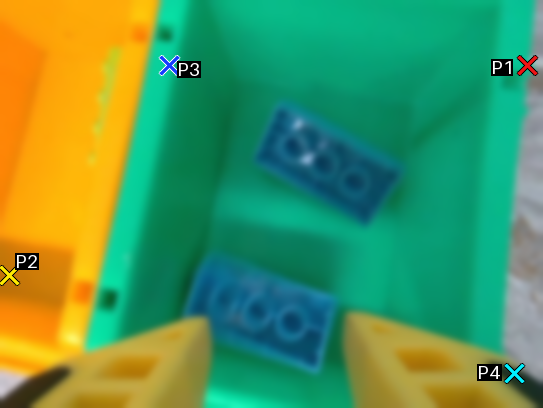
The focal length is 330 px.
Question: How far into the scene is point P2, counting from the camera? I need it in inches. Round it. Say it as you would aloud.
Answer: seven inches

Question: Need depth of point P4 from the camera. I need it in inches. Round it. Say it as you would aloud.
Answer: two inches

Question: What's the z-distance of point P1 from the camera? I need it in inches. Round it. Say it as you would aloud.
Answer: four inches

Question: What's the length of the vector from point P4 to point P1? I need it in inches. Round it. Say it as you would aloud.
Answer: four inches

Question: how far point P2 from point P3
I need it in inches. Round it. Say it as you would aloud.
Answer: six inches

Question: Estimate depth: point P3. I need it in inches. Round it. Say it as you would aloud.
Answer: four inches

